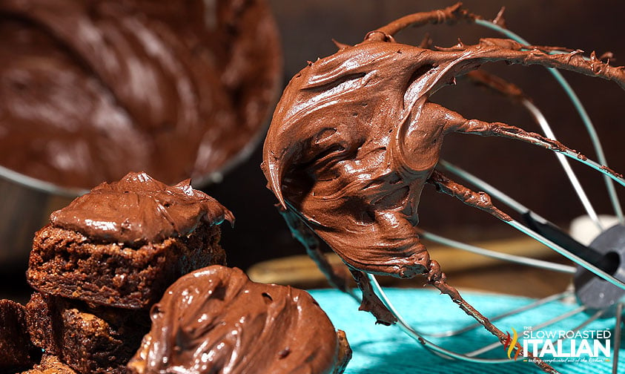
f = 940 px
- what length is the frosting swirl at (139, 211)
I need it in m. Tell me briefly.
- The physical length of the frosting swirl at (139, 211) comes to roughly 0.043 meters.
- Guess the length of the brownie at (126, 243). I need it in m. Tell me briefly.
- At its longest, the brownie at (126, 243) measures roughly 0.050 meters.
